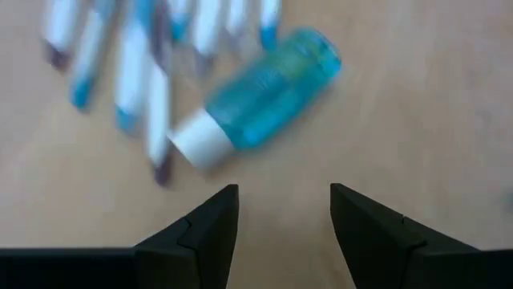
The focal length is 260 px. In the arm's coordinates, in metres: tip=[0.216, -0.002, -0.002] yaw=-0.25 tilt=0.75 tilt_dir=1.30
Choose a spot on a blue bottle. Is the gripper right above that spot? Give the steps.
Blue bottle: at (260, 99)
Spot straight below the gripper: (279, 198)
Offset right in the picture ≈ -0.009 m
Offset up in the picture ≈ 0.044 m
Picture right, in the arm's axes = (cos(yaw), sin(yaw)) = (cos(-0.25), sin(-0.25)) = (0.969, -0.247)
Picture up, in the arm's axes = (-sin(yaw), cos(yaw)) = (0.247, 0.969)
Move = offset right × picture right + offset up × picture up = -0.009 × (0.969, -0.247) + 0.044 × (0.247, 0.969) = (0.002, 0.045) m
Target = tip + move = (0.216, -0.002) + (0.002, 0.045) = (0.218, 0.043) m
Distance to move = √(0.002² + 0.045²) = 0.045 m
Lined up (within 0.02 m)? 0.045 ≥ 0.02, so no
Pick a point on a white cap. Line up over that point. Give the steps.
White cap: at (200, 140)
Spot straight below the gripper: (279, 198)
Offset right in the picture ≈ -0.036 m
Offset up in the picture ≈ 0.023 m
Picture right, in the arm's axes = (cos(yaw), sin(yaw)) = (cos(-0.25), sin(-0.25)) = (0.969, -0.247)
Picture up, in the arm's axes = (-sin(yaw), cos(yaw)) = (0.247, 0.969)
Move = offset right × picture right + offset up × picture up = -0.036 × (0.969, -0.247) + 0.023 × (0.247, 0.969) = (-0.029, 0.031) m
Target = tip + move = (0.216, -0.002) + (-0.029, 0.031) = (0.187, 0.029) m
Distance to move = √((-0.029)² + 0.031²) = 0.042 m
Lined up to begin with (within 0.02 m)? 0.042 ≥ 0.02, so no
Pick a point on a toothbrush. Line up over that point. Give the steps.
Toothbrush: at (100, 14)
Spot straight below the gripper: (279, 198)
Offset right in the picture ≈ -0.110 m
Offset up in the picture ≈ 0.114 m
Picture right, in the arm's axes = (cos(yaw), sin(yaw)) = (cos(-0.25), sin(-0.25)) = (0.969, -0.247)
Picture up, in the arm's axes = (-sin(yaw), cos(yaw)) = (0.247, 0.969)
Move = offset right × picture right + offset up × picture up = -0.110 × (0.969, -0.247) + 0.114 × (0.247, 0.969) = (-0.078, 0.138) m
Target = tip + move = (0.216, -0.002) + (-0.078, 0.138) = (0.138, 0.136) m
Distance to move = √((-0.078)² + 0.138²) = 0.159 m
Lined up to begin with (within 0.02 m)? 0.159 ≥ 0.02, so no
